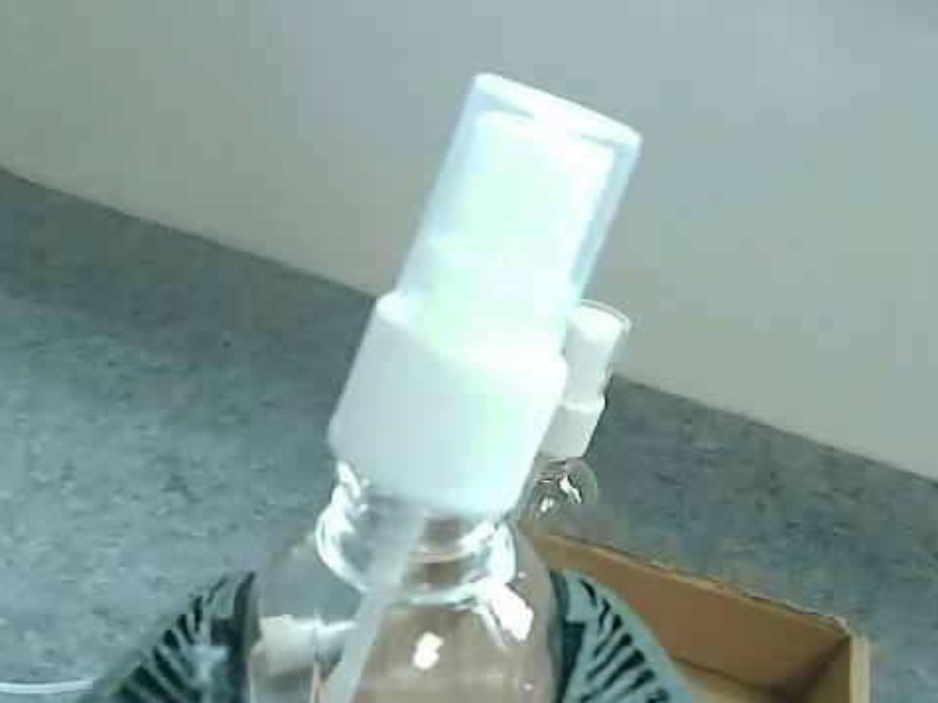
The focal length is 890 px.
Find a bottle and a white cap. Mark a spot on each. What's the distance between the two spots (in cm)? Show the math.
Bottle: at (562, 493), depth ≈ 27.2 cm
White cap: at (458, 371), depth ≈ 9.7 cm
Difference across the image ≈ 4.6 cm
Depth difference = 27.2 - 9.7 = 17.5 cm
Total distance = √(difference across the image² + depth difference²) = √(4.6² + 17.5²) = 18.1 cm
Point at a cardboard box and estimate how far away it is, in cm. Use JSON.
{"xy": [777, 670], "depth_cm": 31.7}
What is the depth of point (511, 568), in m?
0.111
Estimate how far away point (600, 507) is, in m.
0.398
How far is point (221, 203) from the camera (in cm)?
56.5
